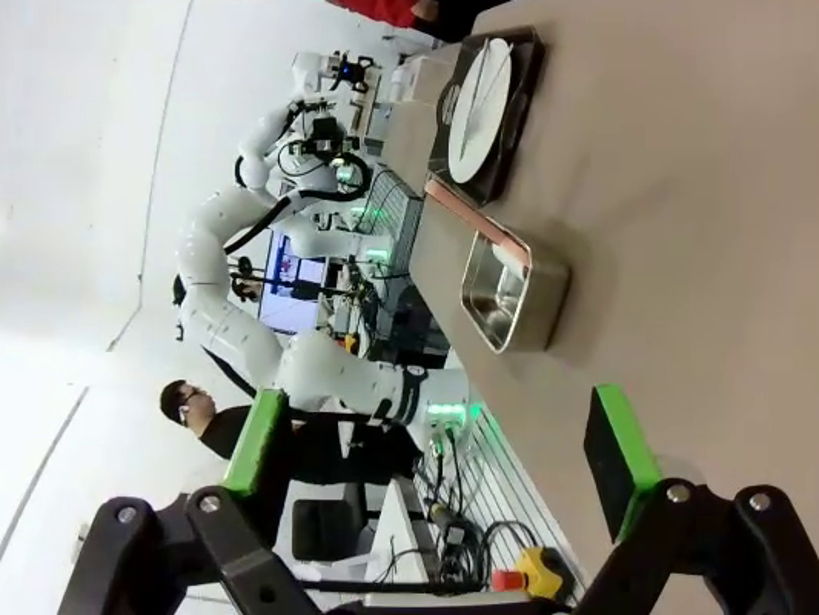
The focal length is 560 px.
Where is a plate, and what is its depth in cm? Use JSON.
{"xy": [477, 117], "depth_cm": 95.8}
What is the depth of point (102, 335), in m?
3.567
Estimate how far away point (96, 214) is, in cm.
333.4
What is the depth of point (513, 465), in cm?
92.3
